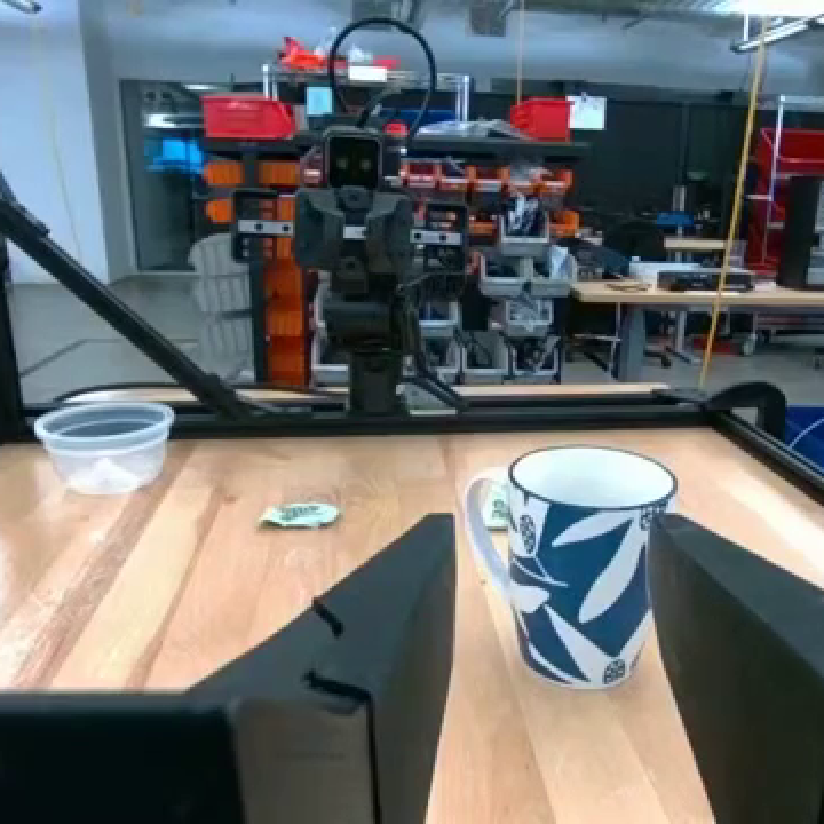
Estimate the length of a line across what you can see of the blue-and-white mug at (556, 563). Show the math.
True span: about 11.8 cm
Edges: (536, 671), (578, 448)
Apparent span = sqrt((578 - 536)^2 + (671 - 448)^2) = 227 px
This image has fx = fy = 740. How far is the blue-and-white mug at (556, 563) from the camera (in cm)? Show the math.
Depth = focal length * true span / apparent span = 740 * 11.8 / 227 = 38.5 cm
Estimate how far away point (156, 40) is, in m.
4.886
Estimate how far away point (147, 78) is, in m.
4.951
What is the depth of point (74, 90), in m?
4.917
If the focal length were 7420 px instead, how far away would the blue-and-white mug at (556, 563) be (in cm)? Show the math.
Depth = focal length * true span / apparent span = 7420 * 11.8 / 227 = 385.7 cm
